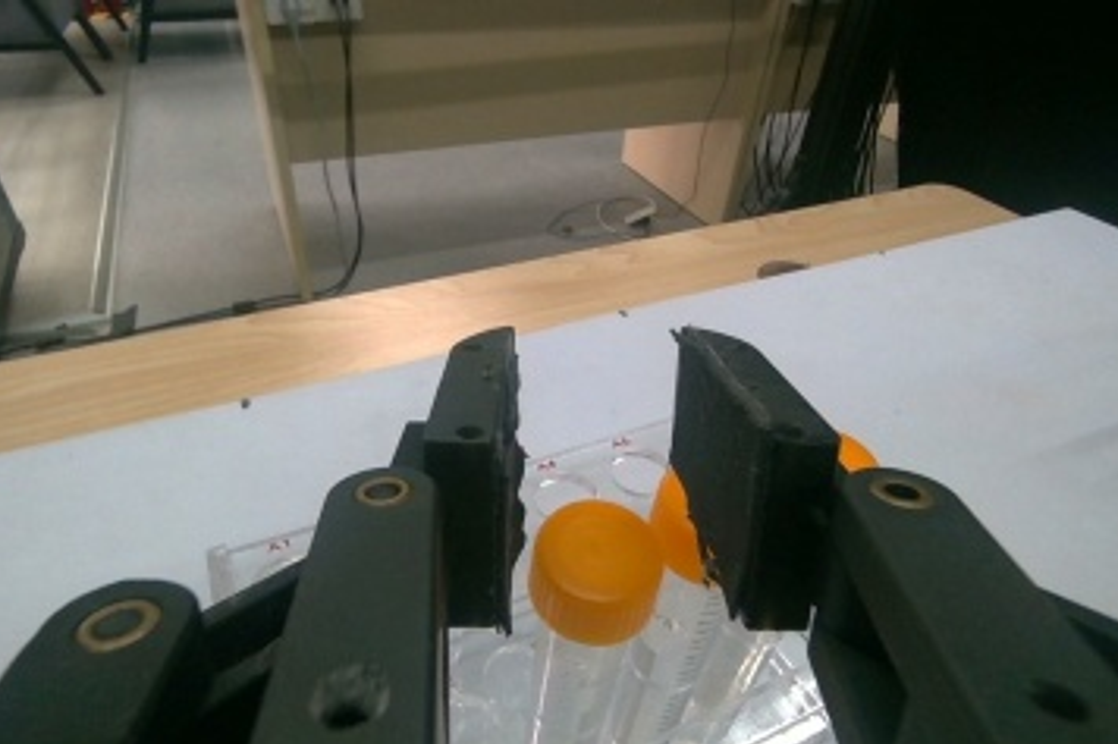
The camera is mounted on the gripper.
1. Tell me the distance from the camera to the orange cap at [595, 579].
9.0 cm
2. Planning a pinch grasp on the orange cap at [595, 579]: how wide is it?
1.7 cm
